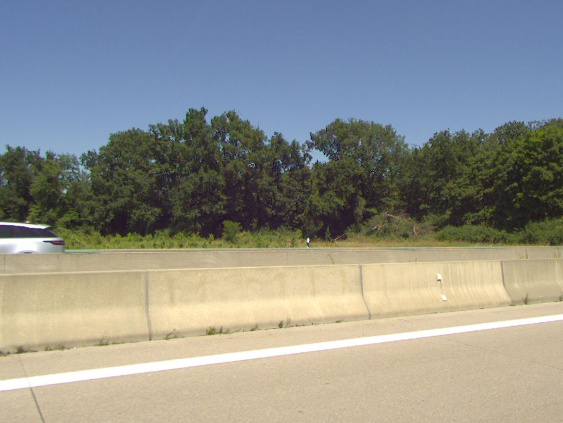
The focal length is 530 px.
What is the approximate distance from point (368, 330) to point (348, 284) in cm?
133

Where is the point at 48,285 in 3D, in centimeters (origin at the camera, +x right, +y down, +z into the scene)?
(-272, 82, 608)

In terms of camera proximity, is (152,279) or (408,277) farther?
(408,277)

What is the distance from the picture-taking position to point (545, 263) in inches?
439

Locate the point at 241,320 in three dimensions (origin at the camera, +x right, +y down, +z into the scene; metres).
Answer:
(-0.55, 1.43, 7.14)

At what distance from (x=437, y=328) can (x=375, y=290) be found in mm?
1518

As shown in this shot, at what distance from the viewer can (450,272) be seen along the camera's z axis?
9.60 m

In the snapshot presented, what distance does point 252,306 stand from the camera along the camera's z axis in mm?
7368

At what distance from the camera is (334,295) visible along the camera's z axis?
321 inches

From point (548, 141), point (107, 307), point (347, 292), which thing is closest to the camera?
point (107, 307)

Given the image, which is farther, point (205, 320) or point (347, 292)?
point (347, 292)

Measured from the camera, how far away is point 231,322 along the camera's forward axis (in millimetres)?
7032

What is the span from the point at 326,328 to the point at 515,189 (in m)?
70.7

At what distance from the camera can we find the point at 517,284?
10.5m

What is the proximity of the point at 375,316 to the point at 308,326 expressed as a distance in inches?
53.9

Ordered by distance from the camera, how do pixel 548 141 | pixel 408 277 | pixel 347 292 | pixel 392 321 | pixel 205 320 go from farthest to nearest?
pixel 548 141 > pixel 408 277 > pixel 347 292 > pixel 392 321 > pixel 205 320

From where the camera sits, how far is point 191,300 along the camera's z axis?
6.97 metres

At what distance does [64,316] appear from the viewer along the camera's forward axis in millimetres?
6098

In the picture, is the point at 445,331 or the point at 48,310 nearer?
the point at 48,310

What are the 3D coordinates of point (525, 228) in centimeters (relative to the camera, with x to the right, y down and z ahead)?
(3148, 221, 6848)

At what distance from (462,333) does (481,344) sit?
0.54 metres

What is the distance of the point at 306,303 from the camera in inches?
307

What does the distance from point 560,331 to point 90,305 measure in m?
6.32
